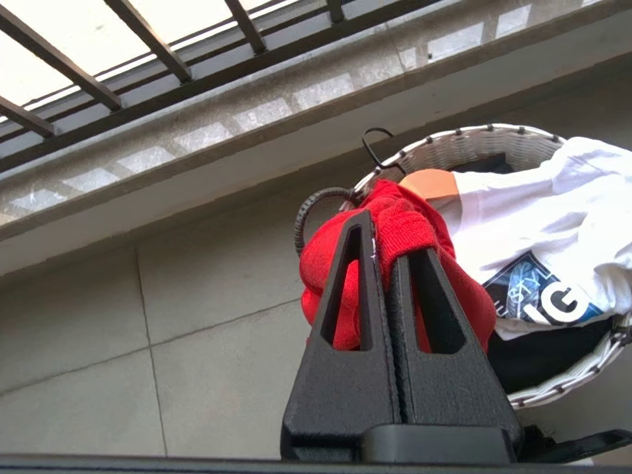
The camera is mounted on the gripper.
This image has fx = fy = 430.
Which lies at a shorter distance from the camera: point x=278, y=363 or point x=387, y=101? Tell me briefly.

Point x=387, y=101 is nearer the lens.

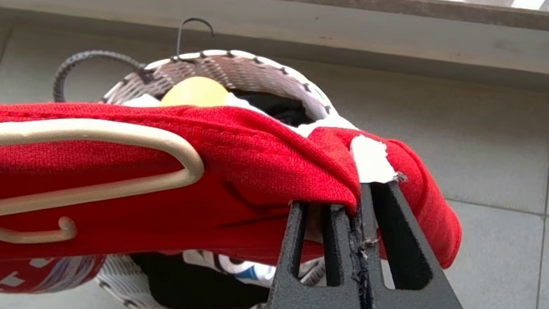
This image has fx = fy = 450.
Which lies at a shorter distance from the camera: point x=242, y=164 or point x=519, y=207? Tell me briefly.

Point x=242, y=164 is nearer the lens.

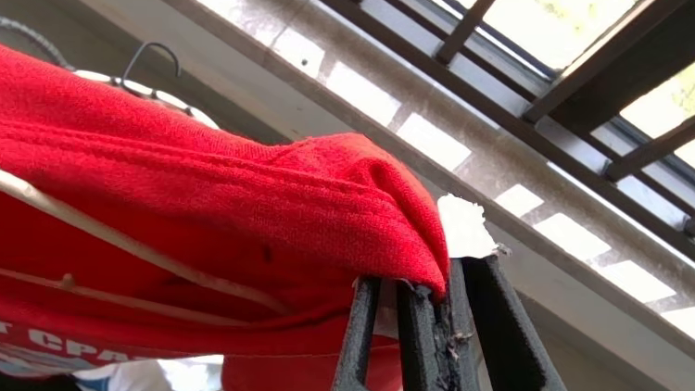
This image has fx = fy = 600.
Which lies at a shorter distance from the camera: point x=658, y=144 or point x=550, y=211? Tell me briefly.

Point x=658, y=144 is nearer the lens.

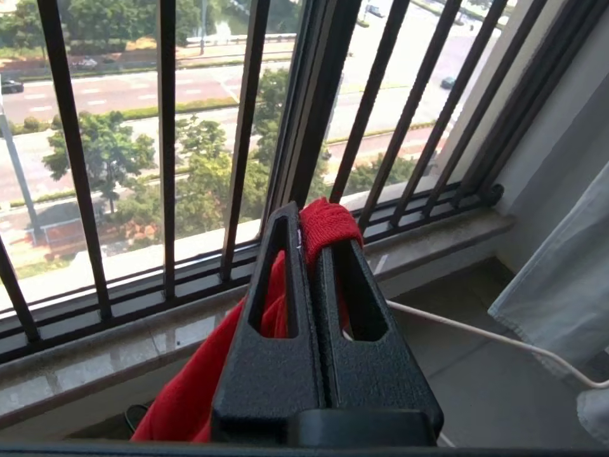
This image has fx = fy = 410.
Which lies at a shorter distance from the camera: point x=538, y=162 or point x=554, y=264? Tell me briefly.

Point x=554, y=264 is nearer the lens.

